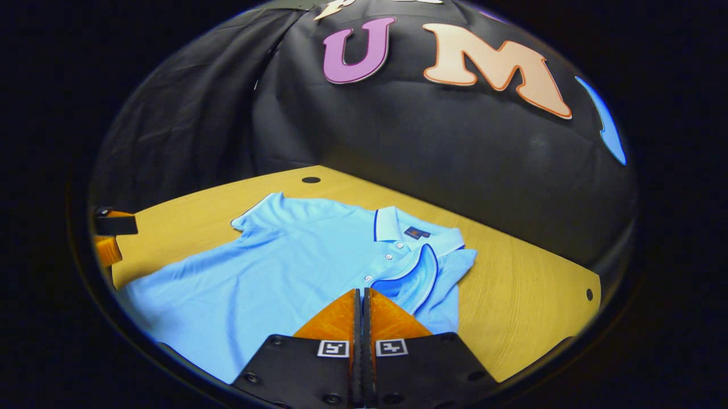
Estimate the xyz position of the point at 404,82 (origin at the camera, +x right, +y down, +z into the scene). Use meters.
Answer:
(0.096, -0.349, 0.328)

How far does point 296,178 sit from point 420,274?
46.7 cm

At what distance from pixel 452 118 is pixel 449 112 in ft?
0.058

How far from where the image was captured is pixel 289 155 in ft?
2.134

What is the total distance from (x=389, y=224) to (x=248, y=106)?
837mm

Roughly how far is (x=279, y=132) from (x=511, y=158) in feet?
2.539

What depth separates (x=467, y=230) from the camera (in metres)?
0.343

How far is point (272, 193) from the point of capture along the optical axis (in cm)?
36.8

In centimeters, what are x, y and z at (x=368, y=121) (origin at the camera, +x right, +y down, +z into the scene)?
(1.2, -26.9, 43.4)

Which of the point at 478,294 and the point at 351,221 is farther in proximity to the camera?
the point at 351,221

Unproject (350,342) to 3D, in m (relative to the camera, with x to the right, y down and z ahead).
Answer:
(-0.007, 0.074, 0.066)

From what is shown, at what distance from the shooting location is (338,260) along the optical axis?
22.6 centimetres

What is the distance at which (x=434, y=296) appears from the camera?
0.548 ft

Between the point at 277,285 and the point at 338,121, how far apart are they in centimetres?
50.5

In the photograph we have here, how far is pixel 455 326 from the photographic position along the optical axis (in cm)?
12.9

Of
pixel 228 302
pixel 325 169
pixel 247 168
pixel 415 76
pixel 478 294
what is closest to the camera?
pixel 228 302

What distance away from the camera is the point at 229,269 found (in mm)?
170

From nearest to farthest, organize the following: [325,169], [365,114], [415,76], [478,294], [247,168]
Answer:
1. [478,294]
2. [415,76]
3. [365,114]
4. [325,169]
5. [247,168]

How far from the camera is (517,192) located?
0.295m

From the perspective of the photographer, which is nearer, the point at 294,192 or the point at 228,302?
the point at 228,302

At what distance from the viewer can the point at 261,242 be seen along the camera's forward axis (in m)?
0.230

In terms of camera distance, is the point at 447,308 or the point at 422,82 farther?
the point at 422,82

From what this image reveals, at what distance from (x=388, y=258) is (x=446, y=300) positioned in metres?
0.100
